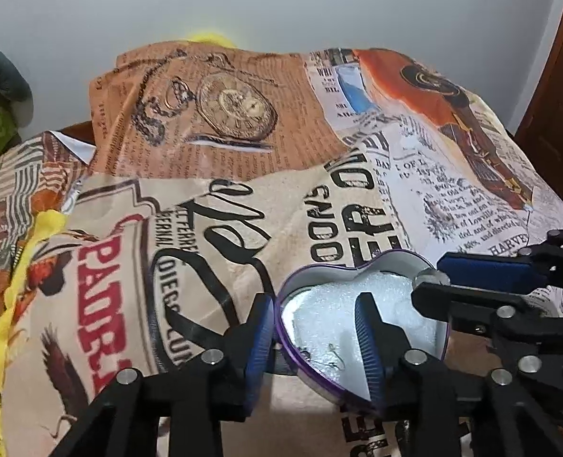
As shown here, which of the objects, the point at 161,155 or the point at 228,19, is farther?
the point at 228,19

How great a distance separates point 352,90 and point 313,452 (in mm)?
585

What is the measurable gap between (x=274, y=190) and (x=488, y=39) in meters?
1.740

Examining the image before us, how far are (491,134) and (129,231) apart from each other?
57.9 centimetres

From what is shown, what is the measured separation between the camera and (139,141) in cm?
33.2

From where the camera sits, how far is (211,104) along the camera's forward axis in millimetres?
378

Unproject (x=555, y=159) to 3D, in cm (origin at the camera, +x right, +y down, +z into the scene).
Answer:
(173.7, -45.5, 121.0)

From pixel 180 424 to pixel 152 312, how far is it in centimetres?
11.9

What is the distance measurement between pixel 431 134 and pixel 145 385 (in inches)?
15.96

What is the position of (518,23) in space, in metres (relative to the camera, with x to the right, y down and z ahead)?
(1.358, -1.256, 0.962)

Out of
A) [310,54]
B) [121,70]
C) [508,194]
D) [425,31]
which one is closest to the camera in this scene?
[508,194]

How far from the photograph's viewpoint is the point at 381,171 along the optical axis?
0.269 m

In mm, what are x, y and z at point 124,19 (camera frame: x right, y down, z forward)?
(-665, -828, 824)

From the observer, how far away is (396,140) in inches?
12.28

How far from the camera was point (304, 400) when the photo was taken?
14.4 cm

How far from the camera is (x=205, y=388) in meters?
0.068

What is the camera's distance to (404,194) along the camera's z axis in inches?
9.87

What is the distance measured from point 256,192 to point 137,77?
0.865 ft

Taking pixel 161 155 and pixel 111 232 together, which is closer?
pixel 111 232

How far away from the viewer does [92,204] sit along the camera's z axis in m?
0.297

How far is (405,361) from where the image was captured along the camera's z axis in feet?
0.239

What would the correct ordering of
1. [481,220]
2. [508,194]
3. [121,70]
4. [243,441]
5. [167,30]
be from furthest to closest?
[167,30], [121,70], [508,194], [481,220], [243,441]
